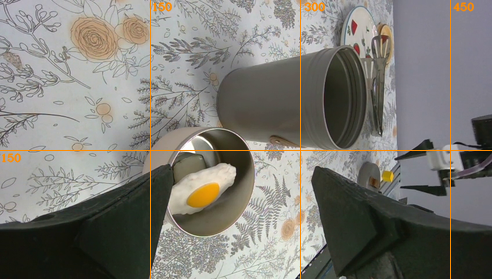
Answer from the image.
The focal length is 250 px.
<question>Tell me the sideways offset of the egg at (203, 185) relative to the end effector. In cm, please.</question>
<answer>Close to 4.4cm left.</answer>
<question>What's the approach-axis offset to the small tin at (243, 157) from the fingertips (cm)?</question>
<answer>9.8cm ahead.</answer>
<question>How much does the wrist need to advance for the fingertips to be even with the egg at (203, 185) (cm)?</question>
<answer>Approximately 5.4cm.</answer>
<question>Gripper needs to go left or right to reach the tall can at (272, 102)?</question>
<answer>That's right.</answer>
